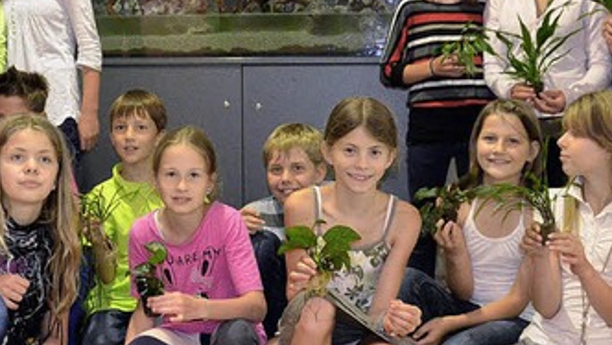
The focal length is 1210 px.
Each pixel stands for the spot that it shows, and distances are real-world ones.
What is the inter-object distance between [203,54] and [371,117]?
2637 millimetres

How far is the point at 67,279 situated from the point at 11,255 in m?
0.16

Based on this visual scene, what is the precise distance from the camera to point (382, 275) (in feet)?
10.5

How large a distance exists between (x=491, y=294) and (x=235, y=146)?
2.41m

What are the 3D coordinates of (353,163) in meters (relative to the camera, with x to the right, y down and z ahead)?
(0.12, -0.02, 3.21)

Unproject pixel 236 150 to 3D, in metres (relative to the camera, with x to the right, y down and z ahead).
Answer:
(-0.32, -0.10, 5.65)

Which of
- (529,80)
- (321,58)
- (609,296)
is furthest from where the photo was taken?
(321,58)

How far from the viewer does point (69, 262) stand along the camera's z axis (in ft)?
10.3

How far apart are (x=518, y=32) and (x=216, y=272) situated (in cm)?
129

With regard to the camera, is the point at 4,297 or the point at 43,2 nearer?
the point at 4,297

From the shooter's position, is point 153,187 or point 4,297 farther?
point 153,187

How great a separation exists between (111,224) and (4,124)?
2.38 ft

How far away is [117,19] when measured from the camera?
5838mm

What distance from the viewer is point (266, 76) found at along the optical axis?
18.5 ft

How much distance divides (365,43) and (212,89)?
0.78m

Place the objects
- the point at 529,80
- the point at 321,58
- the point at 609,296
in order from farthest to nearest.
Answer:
the point at 321,58, the point at 529,80, the point at 609,296

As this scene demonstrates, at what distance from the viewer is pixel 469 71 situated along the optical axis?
3.90 meters

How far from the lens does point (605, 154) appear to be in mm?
3146

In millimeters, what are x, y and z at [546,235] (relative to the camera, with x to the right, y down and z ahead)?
(587, 153, 3004)

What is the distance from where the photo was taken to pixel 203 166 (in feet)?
10.8

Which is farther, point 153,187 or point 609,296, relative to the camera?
point 153,187

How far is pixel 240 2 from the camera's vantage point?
19.9ft

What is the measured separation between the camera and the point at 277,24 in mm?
5892
